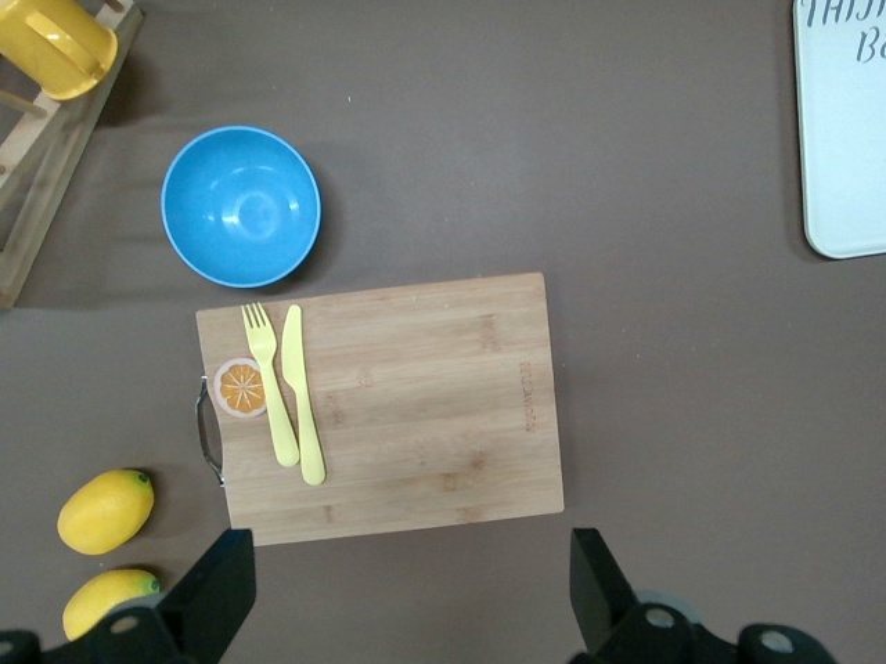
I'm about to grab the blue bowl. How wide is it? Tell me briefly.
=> 133 mm or so.
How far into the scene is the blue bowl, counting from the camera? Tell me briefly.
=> The camera is 486 mm from the blue bowl.
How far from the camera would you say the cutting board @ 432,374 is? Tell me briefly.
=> Roughly 509 mm.
